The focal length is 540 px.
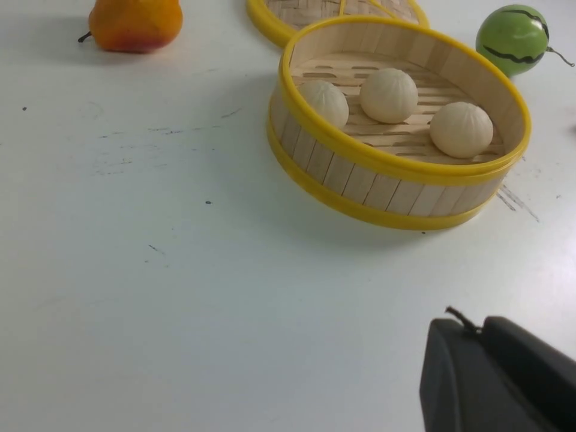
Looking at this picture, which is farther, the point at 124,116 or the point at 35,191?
the point at 124,116

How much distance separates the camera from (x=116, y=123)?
1.506ft

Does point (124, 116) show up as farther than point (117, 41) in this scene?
No

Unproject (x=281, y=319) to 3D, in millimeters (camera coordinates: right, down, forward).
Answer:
(-4, 70, 363)

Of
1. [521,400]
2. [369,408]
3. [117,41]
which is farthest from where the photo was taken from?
[117,41]

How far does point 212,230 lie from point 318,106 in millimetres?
133

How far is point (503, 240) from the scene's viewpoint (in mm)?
463

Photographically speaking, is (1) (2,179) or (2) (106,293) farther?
(1) (2,179)

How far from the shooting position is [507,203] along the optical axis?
0.50 m

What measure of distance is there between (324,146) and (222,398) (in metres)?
0.20

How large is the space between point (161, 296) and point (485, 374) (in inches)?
11.28

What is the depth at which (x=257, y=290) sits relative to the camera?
0.38 m

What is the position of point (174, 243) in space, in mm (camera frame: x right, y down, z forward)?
(-82, 20, 387)

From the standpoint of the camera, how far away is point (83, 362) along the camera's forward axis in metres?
0.31

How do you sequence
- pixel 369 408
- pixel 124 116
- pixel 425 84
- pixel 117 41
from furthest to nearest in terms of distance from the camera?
1. pixel 425 84
2. pixel 117 41
3. pixel 124 116
4. pixel 369 408

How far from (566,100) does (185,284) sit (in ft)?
1.70

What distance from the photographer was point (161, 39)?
1.675ft

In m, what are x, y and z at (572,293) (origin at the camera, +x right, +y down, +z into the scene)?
(0.223, 0.061, 0.440)

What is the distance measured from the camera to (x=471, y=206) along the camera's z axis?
1.477 feet

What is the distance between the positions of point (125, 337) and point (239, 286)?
8.4cm

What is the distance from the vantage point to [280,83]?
1.481ft

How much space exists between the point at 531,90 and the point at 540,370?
2.058ft

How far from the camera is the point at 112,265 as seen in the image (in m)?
0.36
